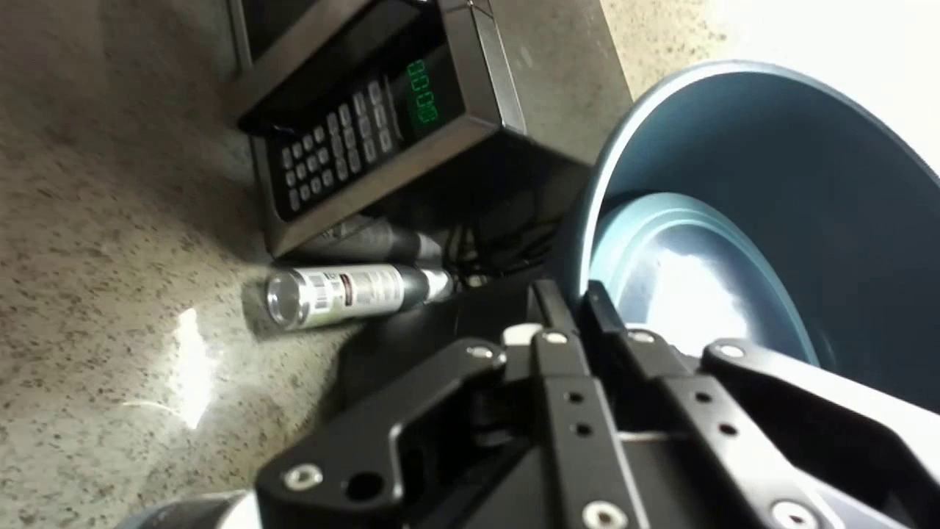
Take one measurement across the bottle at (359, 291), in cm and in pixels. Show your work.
Physical size ≈ 4.9 cm
Opposite edges: (357, 265), (361, 317)
Size in the image = √((361 - 357)² + (317 - 265)²) = 52 px
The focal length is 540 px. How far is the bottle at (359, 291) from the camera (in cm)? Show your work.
Depth = focal length × physical size / size in the image = 540 × 4.9 / 52 = 50.9 cm
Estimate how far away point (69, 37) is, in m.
0.422
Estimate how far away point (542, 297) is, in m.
0.155
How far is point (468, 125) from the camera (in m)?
0.341
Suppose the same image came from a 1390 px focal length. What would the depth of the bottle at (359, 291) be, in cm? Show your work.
Depth = focal length × physical size / size in the image = 1390 × 4.9 / 52 = 131.0 cm
